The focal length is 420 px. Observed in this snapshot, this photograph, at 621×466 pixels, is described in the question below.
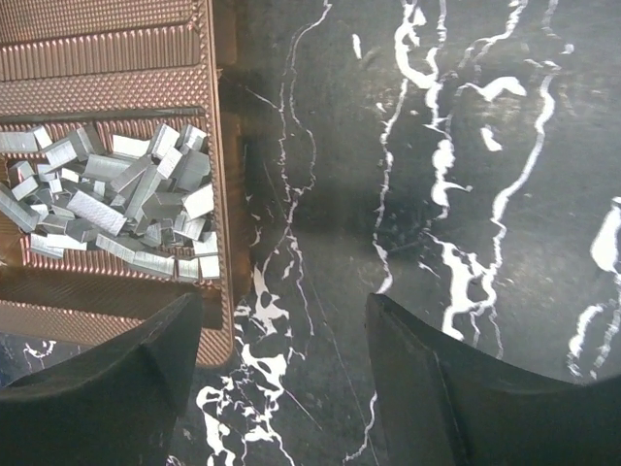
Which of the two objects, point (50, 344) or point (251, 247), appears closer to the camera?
point (251, 247)

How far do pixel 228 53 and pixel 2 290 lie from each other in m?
0.184

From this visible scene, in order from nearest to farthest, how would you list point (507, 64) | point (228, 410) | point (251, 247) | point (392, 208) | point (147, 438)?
1. point (147, 438)
2. point (507, 64)
3. point (392, 208)
4. point (251, 247)
5. point (228, 410)

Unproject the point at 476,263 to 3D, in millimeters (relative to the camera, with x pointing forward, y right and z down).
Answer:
(195, 75, 14)

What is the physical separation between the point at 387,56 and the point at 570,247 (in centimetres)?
11.2

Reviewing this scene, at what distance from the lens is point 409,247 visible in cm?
20.1

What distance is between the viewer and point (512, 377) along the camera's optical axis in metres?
0.071

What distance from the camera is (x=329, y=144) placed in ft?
0.649

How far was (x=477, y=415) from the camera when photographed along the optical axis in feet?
0.214

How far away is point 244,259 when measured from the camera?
0.204m

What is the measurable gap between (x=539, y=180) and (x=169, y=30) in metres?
0.183

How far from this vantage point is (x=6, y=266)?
26.2cm

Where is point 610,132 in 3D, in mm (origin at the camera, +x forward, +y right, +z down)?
(168, 116, -39)

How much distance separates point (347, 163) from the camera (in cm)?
19.8

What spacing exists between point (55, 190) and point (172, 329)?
0.572 ft

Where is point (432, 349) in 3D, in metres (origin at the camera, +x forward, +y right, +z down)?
(0.087, 0.025, 0.024)

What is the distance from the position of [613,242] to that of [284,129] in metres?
0.149

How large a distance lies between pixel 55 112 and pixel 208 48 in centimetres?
7.9

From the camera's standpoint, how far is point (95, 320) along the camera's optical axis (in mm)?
202

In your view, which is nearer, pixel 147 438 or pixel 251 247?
pixel 147 438

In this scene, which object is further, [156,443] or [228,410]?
[228,410]

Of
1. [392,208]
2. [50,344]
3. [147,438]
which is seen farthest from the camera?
[50,344]

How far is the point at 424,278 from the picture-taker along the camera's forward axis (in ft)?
0.666
